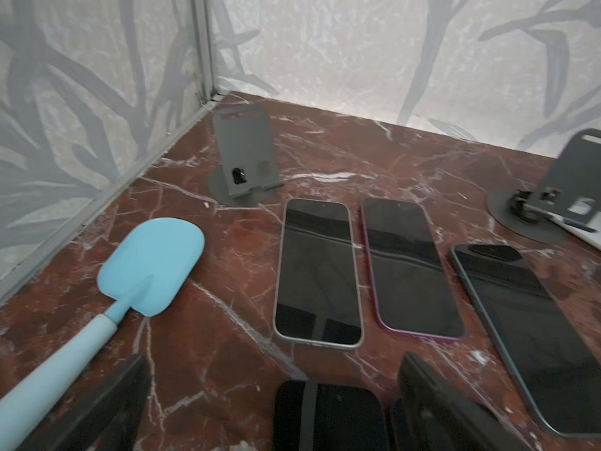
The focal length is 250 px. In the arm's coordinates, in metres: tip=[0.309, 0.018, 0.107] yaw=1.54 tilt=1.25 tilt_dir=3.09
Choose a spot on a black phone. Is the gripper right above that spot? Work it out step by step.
Black phone: at (317, 312)
Going straight down, the gripper lands at: (262, 424)
Offset right in the image ≈ 0.043 m
Offset up in the image ≈ 0.068 m
Image right, in the arm's axes = (cos(yaw), sin(yaw)) = (cos(1.54), sin(1.54)) = (0.031, 1.000)
Image up, in the arm's axes = (-sin(yaw), cos(yaw)) = (-1.000, 0.031)
Move = offset right · image right + offset up · image up = 0.043 · (0.031, 1.000) + 0.068 · (-1.000, 0.031) = (-0.067, 0.045) m
New position = tip + move = (0.309, 0.018) + (-0.067, 0.045) = (0.242, 0.063) m
Distance to move = √((-0.067)² + 0.045²) = 0.081 m
Lined up (within 0.02 m)? 0.081 ≥ 0.02, so no
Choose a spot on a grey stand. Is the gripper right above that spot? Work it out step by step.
Grey stand: at (244, 180)
Going straight down, the gripper lands at: (262, 424)
Offset right in the image ≈ -0.025 m
Offset up in the image ≈ 0.195 m
Image right, in the arm's axes = (cos(yaw), sin(yaw)) = (cos(1.54), sin(1.54)) = (0.031, 1.000)
Image up, in the arm's axes = (-sin(yaw), cos(yaw)) = (-1.000, 0.031)
Move = offset right · image right + offset up · image up = -0.025 · (0.031, 1.000) + 0.195 · (-1.000, 0.031) = (-0.196, -0.019) m
New position = tip + move = (0.309, 0.018) + (-0.196, -0.019) = (0.113, -0.001) m
Distance to move = √((-0.196)² + (-0.019)²) = 0.197 m
Lined up (within 0.02 m)? 0.197 ≥ 0.02, so no
